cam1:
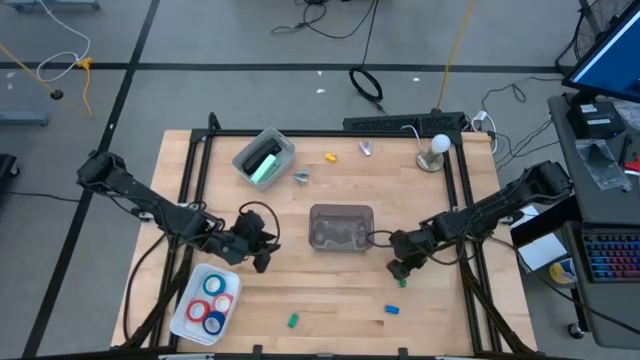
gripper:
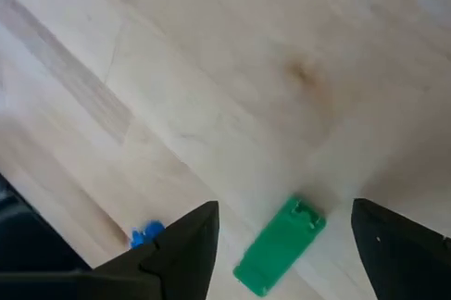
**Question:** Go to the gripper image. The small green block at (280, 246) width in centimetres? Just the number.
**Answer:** 1.7

